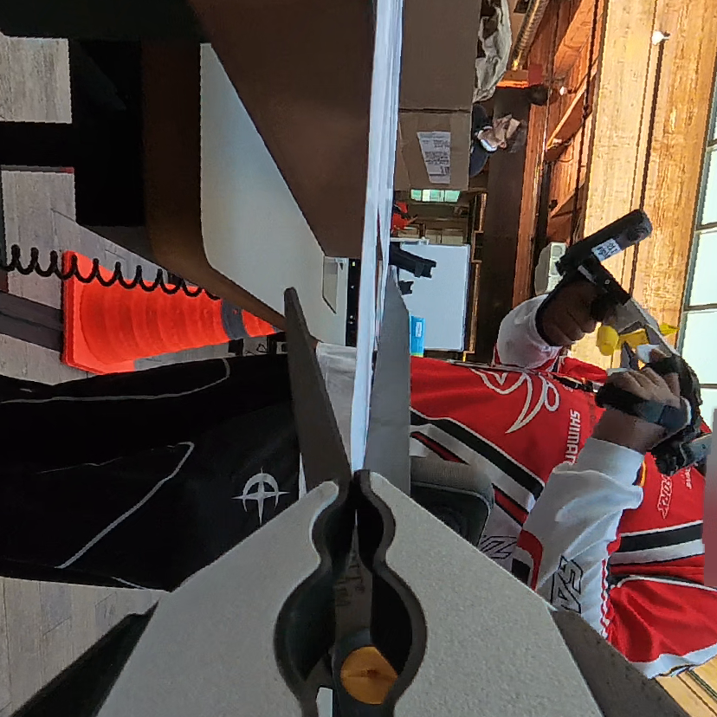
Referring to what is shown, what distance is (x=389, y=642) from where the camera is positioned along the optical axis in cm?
9.9

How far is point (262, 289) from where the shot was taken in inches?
23.33

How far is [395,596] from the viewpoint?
0.313 feet

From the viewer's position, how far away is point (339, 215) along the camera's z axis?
28.0cm

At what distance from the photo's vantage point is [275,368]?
102.2 cm

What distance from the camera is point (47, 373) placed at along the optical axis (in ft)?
5.997

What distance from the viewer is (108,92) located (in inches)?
23.30

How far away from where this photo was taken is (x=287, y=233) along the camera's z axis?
27.89 inches
